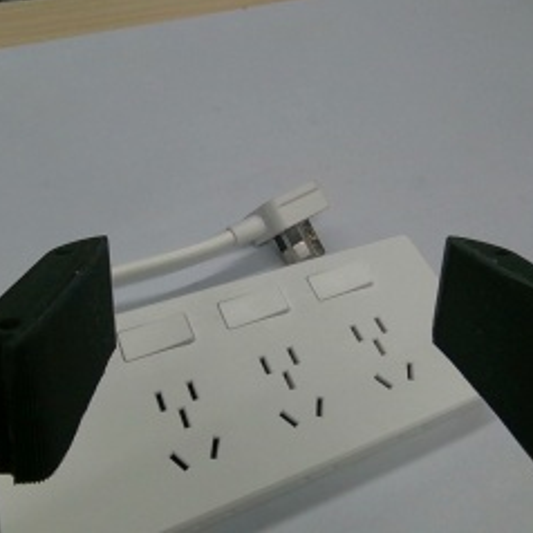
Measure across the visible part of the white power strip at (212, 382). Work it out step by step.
Actual size ≈ 8.6 cm
Edges: (184, 296), (252, 502)
Size in the image = sqrt((252 - 184)^2 + (502 - 296)^2) = 217 px
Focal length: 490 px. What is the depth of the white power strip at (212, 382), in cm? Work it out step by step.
Distance from the camera = focal length * actual size / size in the image = 490 * 8.6 / 217 = 19.4 cm
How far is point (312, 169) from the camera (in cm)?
30.0
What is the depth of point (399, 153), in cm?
31.7
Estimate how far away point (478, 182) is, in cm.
31.1
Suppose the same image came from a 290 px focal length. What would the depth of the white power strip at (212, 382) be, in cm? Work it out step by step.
Distance from the camera = focal length * actual size / size in the image = 290 * 8.6 / 217 = 11.5 cm
